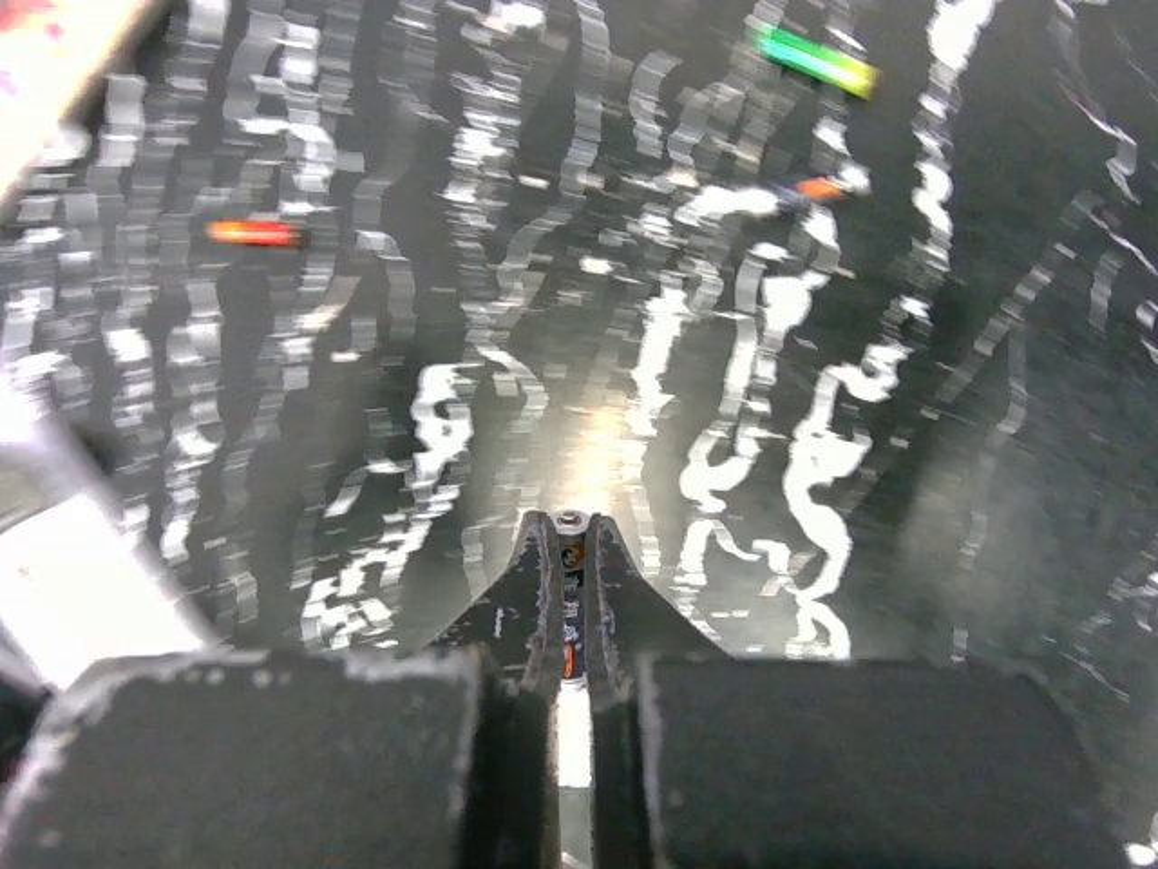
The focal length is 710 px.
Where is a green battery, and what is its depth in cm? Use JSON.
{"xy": [782, 46], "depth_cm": 25.9}
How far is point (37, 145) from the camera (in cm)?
42.2
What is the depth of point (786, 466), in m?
0.272
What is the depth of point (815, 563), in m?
0.269
